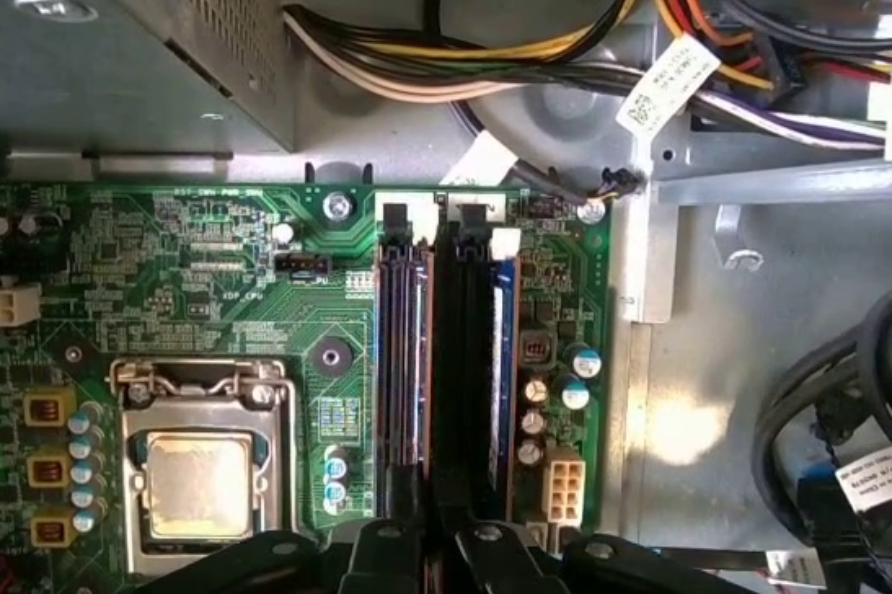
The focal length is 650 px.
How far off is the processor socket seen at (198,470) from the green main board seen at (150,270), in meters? 0.060 m.
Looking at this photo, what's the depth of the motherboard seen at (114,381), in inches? 7.2 in.
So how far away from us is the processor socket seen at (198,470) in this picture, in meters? 0.187 m.
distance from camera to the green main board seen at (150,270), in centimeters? 18.4 cm.
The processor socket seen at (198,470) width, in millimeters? 31 mm.
